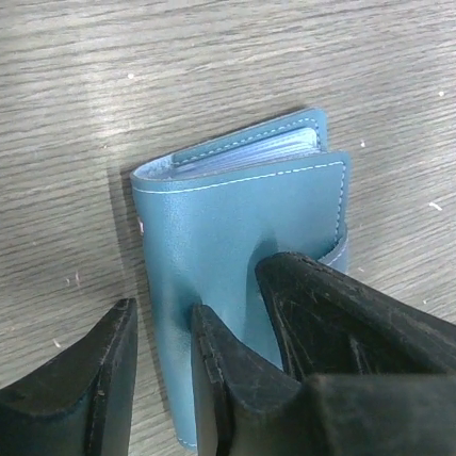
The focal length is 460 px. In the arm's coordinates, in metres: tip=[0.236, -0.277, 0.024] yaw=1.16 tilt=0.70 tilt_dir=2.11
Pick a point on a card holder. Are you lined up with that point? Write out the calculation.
Card holder: at (243, 197)
Going straight down, the gripper lands at: (159, 313)
Gap right in the image ≈ 0.025 m
Gap up in the image ≈ 0.037 m
Image right, in the arm's axes = (cos(yaw), sin(yaw)) = (cos(1.16), sin(1.16)) = (0.399, 0.917)
Image up, in the arm's axes = (-sin(yaw), cos(yaw)) = (-0.917, 0.399)
Move = gap right · image right + gap up · image up = 0.025 · (0.399, 0.917) + 0.037 · (-0.917, 0.399) = (-0.024, 0.038) m
New position = tip + move = (0.236, -0.277) + (-0.024, 0.038) = (0.212, -0.239) m
Distance to move = √((-0.024)² + 0.038²) = 0.045 m
Lined up (within 0.02 m)? 0.045 ≥ 0.02, so no
